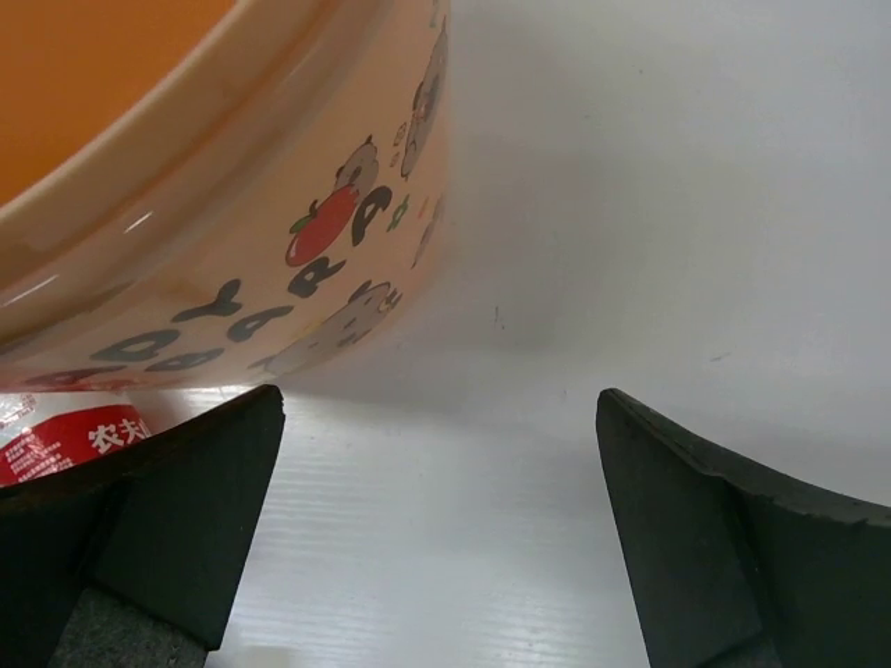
Q1. Along the gripper's forward direction, how far do the fingertips have left to the red label at pixel (56,446)?
A: 19.9 cm
B: 10.8 cm
C: 5.9 cm
D: 3.2 cm
A1. D

Q2. The red label at pixel (56,446) is on the left or the right of the end effector?
A: right
B: left
A2. B

Q3. how far left-right is the bin at pixel (209,209) relative to the hand
A: 3.3 cm left
B: 3.3 cm right
A3. A

